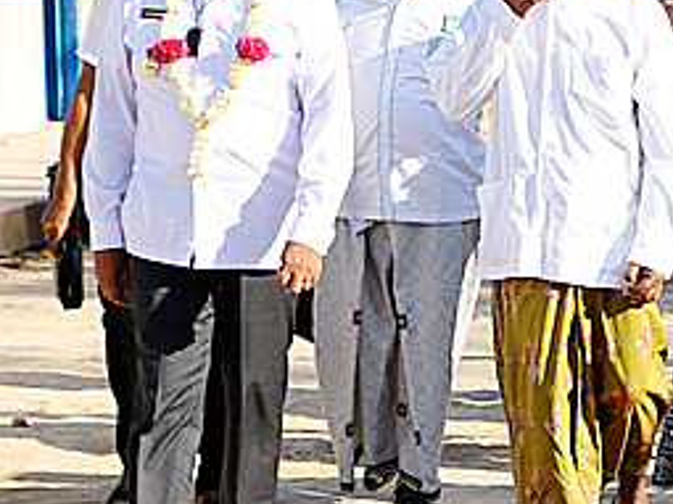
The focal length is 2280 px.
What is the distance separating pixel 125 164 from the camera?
18.5ft

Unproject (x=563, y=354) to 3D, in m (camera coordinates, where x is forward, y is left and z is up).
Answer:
(5.56, -0.55, -0.25)

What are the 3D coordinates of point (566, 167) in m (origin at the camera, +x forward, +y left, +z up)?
(5.55, -0.56, 0.21)

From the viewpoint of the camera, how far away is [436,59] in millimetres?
5977

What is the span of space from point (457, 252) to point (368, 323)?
1.12 ft

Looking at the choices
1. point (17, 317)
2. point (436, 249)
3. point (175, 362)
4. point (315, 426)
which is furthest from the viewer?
point (17, 317)

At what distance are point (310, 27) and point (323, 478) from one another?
2.05m

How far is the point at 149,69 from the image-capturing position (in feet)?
18.1

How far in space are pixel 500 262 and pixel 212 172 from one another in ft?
2.44

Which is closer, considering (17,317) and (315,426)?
(315,426)

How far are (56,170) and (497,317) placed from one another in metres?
1.41

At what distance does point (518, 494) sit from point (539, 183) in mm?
771

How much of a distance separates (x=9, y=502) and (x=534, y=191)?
2.16m

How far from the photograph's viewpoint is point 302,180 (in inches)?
218

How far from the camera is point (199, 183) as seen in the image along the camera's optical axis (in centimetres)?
545

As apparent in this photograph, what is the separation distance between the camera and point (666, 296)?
35.2 ft

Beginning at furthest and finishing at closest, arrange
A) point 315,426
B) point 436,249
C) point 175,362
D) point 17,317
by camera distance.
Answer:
point 17,317
point 315,426
point 436,249
point 175,362

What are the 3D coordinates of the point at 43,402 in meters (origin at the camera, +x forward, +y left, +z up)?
(8.40, 1.08, -0.55)

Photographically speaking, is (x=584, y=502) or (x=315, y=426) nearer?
(x=584, y=502)

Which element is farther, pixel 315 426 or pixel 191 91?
pixel 315 426

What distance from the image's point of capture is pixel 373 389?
6613 mm

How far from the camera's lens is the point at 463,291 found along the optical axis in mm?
6953

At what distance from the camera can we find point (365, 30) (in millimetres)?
6568
